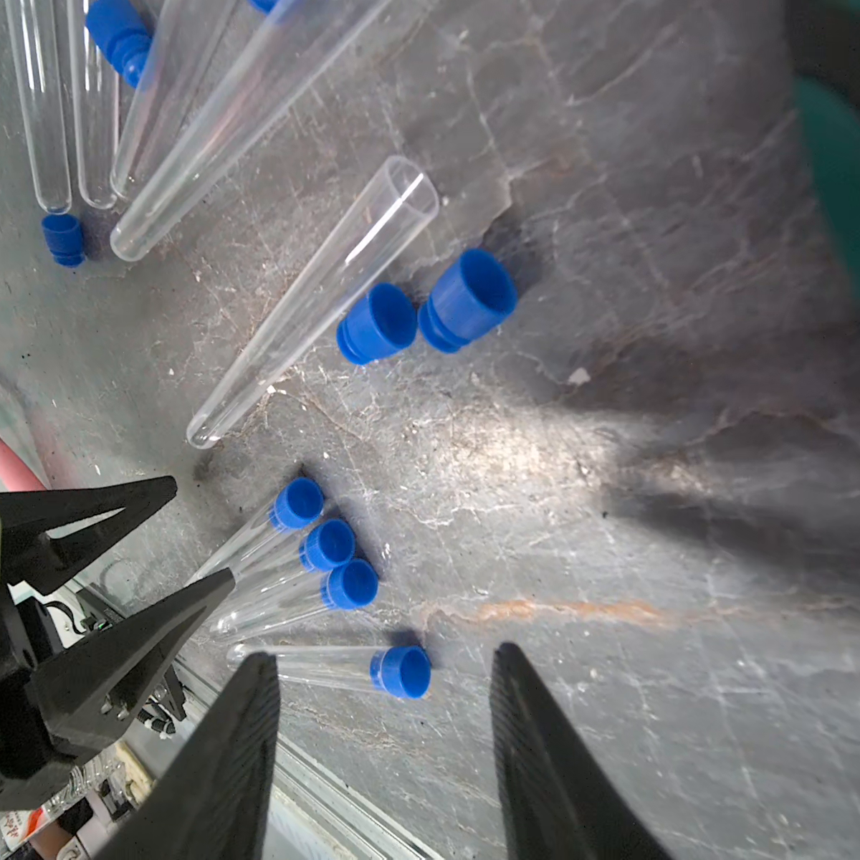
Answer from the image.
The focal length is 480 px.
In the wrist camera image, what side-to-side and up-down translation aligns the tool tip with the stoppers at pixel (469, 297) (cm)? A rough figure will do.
right by 2, then up by 6
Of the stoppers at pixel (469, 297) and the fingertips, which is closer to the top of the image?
the stoppers at pixel (469, 297)
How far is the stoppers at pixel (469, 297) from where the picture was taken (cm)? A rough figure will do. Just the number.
10
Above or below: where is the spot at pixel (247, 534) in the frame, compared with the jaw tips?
above
